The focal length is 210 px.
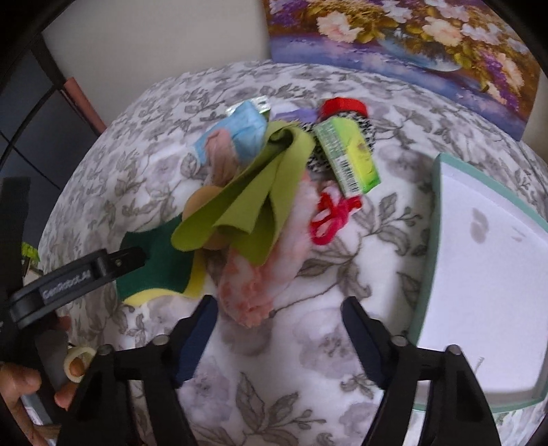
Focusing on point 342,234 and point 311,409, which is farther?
point 342,234

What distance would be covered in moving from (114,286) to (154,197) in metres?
0.124

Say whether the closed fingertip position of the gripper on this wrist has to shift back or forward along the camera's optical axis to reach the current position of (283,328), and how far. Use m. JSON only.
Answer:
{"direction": "forward", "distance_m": 0.023}

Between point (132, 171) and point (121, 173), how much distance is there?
0.037 meters

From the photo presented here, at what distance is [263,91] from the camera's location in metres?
0.292

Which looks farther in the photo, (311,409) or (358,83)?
(358,83)

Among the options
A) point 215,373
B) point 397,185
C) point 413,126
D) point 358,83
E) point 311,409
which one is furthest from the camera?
point 358,83

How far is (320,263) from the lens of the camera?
0.167 m

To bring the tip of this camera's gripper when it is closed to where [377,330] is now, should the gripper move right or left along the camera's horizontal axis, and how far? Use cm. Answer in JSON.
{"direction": "right", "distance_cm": 4.1}

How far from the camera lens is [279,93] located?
0.914ft

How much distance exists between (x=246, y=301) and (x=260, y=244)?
34mm

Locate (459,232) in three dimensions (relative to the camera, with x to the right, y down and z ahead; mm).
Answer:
(176, -9, 148)

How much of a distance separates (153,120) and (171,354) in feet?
1.532

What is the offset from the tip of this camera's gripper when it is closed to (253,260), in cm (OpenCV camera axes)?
(-1.4, -2.6, -1.6)

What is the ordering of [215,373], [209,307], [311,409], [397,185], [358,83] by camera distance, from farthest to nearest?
[358,83]
[397,185]
[215,373]
[311,409]
[209,307]

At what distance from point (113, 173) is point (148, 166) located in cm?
11.7

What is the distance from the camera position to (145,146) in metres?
0.295

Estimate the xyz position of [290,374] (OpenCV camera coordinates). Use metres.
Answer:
(0.010, 0.100, 0.137)

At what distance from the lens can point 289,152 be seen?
12.2 centimetres

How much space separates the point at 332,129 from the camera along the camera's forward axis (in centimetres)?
13.8

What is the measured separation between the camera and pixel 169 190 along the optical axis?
23.1cm

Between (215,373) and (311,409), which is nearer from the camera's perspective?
(311,409)

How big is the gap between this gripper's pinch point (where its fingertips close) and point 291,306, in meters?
0.033

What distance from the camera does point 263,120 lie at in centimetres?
16.6

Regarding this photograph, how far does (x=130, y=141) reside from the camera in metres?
0.327

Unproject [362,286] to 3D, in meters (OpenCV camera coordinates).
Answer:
(0.067, 0.035, 0.154)

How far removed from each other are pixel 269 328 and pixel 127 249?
127 millimetres
